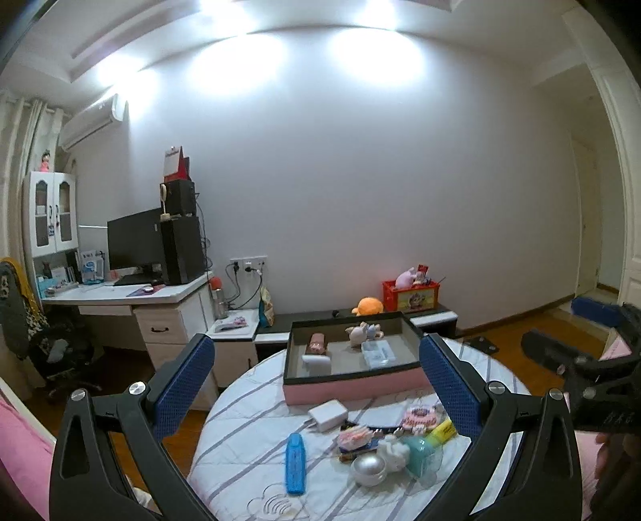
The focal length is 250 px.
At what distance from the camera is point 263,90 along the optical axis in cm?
133.5

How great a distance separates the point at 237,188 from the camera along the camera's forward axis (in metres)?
1.45

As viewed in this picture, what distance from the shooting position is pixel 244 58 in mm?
1271

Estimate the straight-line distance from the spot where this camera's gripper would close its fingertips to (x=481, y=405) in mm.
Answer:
93

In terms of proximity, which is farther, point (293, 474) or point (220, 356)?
point (220, 356)

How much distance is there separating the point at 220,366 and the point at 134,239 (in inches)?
39.34

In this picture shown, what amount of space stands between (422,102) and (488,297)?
161.0 centimetres

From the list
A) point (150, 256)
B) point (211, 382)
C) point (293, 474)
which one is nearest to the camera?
point (293, 474)

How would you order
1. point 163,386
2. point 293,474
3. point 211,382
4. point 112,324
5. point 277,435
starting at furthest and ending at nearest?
point 112,324
point 211,382
point 277,435
point 293,474
point 163,386

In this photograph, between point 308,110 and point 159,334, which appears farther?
point 308,110

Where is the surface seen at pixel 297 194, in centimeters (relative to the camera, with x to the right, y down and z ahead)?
(-10.1, -42.8, 147.3)

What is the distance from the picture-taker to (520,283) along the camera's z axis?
65.21 inches

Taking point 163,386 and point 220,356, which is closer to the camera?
point 163,386

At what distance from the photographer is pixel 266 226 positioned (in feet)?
4.93

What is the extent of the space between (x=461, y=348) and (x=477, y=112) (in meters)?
1.97

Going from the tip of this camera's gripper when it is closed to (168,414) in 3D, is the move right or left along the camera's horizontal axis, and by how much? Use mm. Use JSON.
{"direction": "left", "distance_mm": 49}

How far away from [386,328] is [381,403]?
0.830 ft

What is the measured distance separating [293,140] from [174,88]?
1091 millimetres

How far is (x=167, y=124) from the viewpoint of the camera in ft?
4.40

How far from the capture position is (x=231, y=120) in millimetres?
1367

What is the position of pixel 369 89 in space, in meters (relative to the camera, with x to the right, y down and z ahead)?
(0.376, -1.192, 1.358)

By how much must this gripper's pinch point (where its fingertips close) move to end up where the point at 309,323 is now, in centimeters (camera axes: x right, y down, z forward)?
(-1.2, 11.0, 45.6)

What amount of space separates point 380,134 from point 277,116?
68.1cm

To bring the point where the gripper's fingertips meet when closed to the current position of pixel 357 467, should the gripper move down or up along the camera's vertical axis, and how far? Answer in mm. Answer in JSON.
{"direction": "down", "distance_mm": 196}

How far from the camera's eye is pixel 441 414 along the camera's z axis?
29.3cm

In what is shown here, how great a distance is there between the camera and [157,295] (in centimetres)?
103.6

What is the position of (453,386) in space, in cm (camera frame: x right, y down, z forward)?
(5.0, 4.4, 7.1)
